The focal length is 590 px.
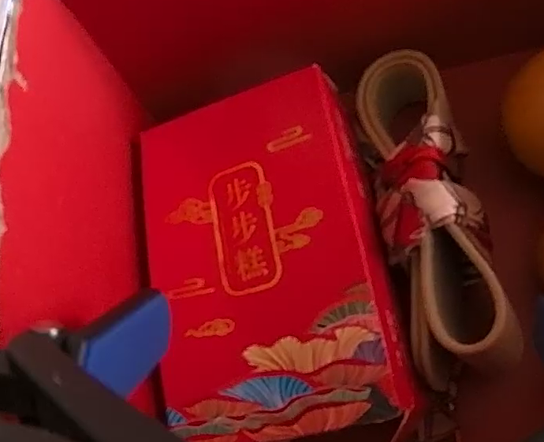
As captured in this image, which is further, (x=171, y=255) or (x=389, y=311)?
(x=171, y=255)

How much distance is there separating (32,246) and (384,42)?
170 mm

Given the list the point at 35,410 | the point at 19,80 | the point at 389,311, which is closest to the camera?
the point at 35,410

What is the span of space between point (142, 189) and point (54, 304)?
0.305ft

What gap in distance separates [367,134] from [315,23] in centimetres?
5.0

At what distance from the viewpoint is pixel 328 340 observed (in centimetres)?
19.0

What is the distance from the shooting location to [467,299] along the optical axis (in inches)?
7.61

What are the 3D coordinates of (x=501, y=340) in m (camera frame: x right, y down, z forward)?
(0.071, 0.039, 0.173)

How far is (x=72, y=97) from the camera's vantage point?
0.646ft

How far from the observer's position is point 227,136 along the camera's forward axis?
0.740 ft

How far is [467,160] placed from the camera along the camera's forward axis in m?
0.25

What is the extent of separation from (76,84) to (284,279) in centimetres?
10.2

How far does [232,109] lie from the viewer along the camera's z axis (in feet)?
0.75

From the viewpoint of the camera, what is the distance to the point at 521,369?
0.21 metres

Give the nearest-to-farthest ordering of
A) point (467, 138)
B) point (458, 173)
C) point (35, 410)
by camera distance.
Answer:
point (35, 410), point (458, 173), point (467, 138)

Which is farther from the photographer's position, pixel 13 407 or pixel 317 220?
pixel 317 220

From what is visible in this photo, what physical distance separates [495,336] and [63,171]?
5.72 inches

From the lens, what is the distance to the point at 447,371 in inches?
7.71

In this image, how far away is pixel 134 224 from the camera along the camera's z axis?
228mm

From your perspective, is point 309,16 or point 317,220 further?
point 309,16

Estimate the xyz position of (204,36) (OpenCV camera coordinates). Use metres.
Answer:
(-0.029, -0.074, 0.229)

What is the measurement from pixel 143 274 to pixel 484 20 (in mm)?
181

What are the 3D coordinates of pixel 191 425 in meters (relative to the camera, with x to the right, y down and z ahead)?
(-0.029, 0.072, 0.197)
